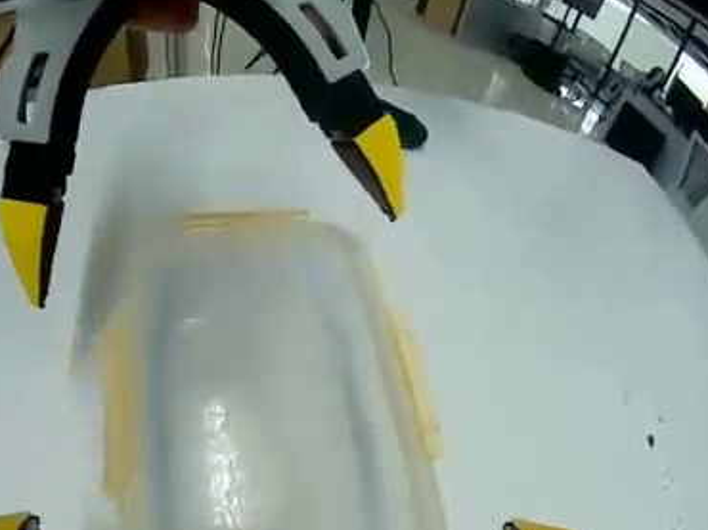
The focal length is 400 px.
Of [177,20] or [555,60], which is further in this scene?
[555,60]

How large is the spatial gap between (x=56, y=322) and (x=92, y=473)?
100 mm

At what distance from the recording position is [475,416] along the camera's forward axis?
9.21 inches

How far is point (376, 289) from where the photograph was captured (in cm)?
27.6

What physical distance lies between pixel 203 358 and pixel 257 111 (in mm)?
288

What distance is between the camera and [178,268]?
0.24 metres

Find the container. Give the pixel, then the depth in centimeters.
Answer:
[261, 433], 19.2 centimeters

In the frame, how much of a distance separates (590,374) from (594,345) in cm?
3.4

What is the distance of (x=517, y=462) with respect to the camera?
22.1 centimetres

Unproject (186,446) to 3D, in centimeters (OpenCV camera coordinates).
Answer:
(-8.2, 9.1, 17.5)

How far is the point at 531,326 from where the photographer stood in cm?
29.8

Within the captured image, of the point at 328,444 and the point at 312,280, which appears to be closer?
the point at 328,444

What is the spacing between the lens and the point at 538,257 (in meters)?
0.36

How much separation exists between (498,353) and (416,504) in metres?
0.12

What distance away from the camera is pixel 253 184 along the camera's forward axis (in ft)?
1.04

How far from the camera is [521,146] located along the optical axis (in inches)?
20.68

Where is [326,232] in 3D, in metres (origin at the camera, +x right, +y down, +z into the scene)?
(-0.020, -0.024, 0.299)

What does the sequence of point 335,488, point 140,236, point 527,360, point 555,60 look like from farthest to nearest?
point 555,60, point 527,360, point 140,236, point 335,488
